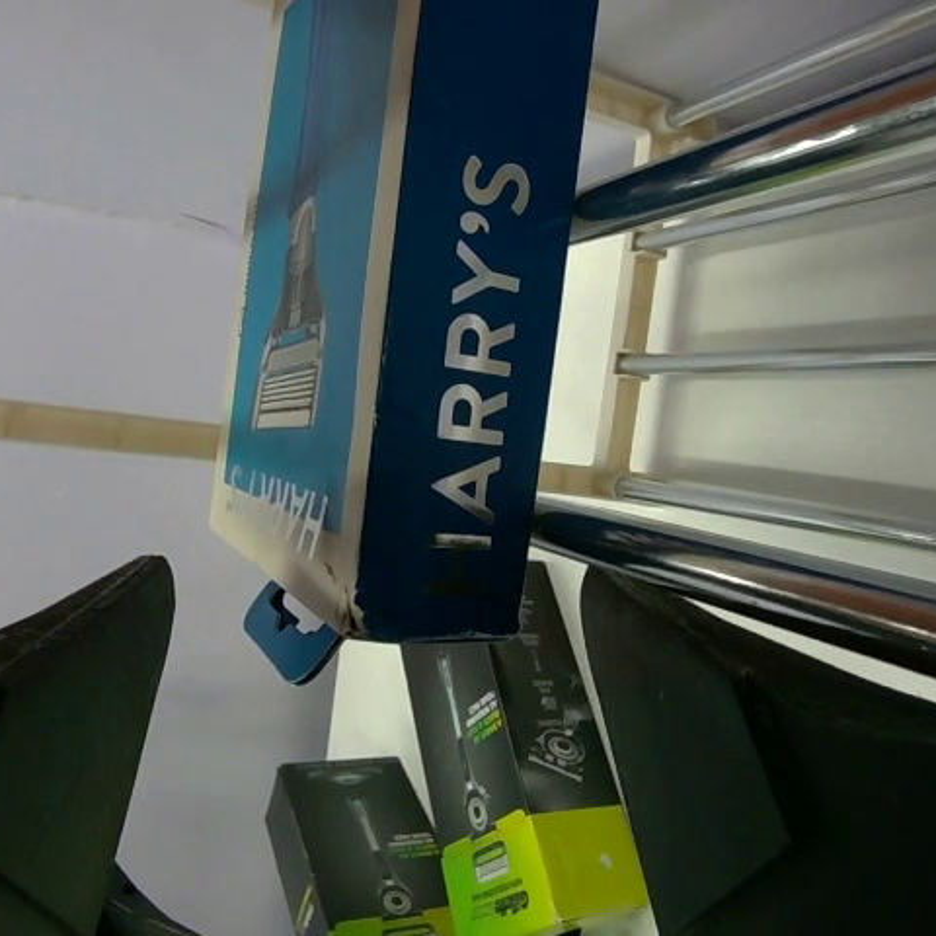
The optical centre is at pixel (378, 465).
Give the 3D coordinates of the bright blue pack relative to the camera origin, in mm, with the axis convention x right, y down, z forward. -> (5, -41, 127)
